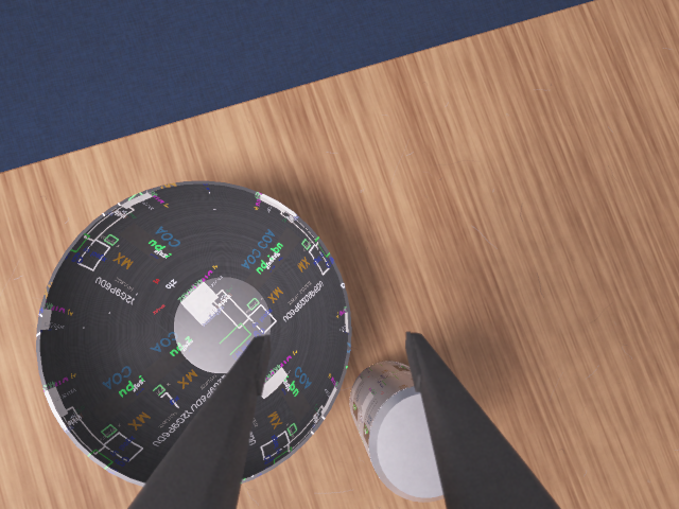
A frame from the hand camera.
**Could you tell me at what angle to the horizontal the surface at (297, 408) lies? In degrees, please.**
61

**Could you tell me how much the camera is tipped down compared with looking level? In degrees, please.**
82

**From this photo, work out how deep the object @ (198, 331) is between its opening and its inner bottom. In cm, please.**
8.7

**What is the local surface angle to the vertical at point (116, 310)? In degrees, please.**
40

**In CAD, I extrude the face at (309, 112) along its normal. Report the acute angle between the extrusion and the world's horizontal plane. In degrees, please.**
90

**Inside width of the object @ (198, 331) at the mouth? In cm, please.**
19.2

